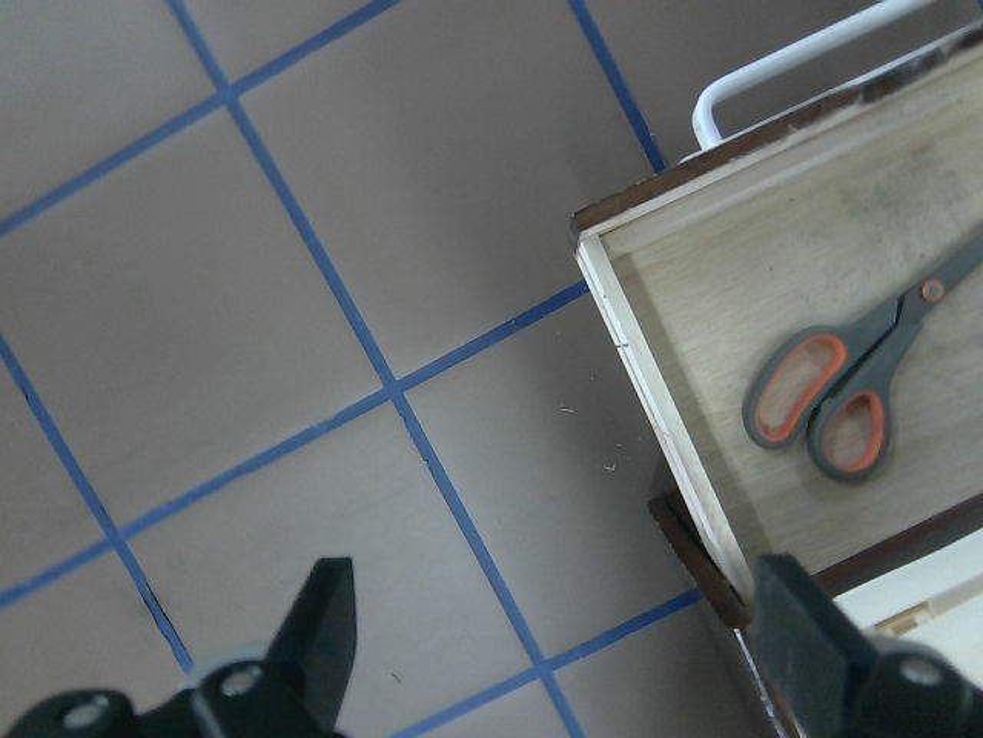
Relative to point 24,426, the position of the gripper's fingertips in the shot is lower.
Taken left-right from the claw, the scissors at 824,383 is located 6 inches right.
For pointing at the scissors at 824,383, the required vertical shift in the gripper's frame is up.
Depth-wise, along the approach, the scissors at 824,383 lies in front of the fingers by 9 inches.
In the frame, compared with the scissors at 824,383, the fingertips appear lower.
